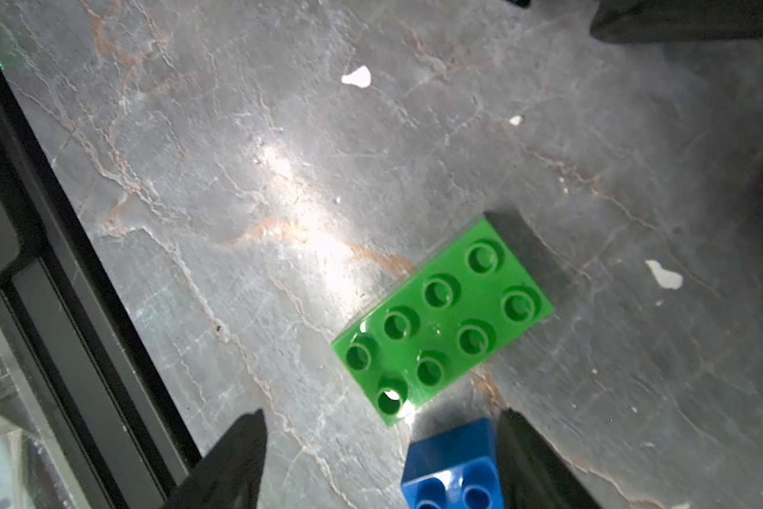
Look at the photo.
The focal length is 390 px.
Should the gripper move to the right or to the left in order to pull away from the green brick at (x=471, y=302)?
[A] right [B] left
[B]
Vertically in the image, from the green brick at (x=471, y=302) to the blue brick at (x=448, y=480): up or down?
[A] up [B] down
[B]
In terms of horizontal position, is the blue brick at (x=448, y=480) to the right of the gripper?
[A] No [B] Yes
[B]
